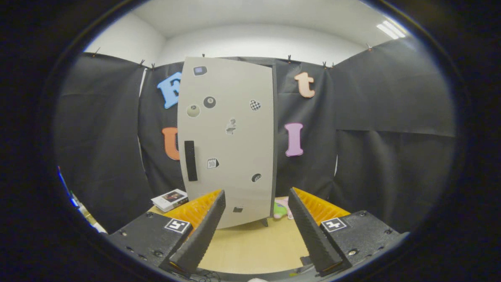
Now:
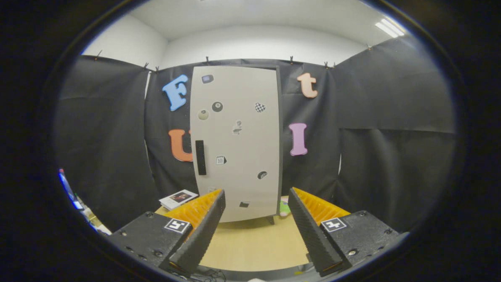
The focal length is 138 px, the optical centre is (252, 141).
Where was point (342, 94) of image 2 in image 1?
[340, 95]
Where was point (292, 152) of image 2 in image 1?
[288, 153]
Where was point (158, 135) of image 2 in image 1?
[152, 133]
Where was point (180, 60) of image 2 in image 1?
[176, 57]
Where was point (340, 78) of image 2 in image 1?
[339, 78]
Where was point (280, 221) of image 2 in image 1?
[274, 223]
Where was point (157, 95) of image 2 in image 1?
[152, 92]
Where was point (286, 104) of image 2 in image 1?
[282, 104]
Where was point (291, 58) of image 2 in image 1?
[288, 57]
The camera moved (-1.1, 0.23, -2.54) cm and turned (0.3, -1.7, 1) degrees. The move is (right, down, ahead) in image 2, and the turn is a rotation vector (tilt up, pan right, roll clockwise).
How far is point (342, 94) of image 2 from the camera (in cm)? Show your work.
Same point in image 1: (340, 95)
Lens distortion: too large to triangulate
Depth by eye: about 106.1 cm
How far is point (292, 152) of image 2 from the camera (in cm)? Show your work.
Same point in image 1: (288, 153)
Lens distortion: small
Corrected for the turn = (288, 153) rotated by (-0.3, 1.7, -1) degrees = (293, 153)
Disparity in x = 293 - 292 = 1 px, too small to triangulate
Depth by eye: about 117.9 cm
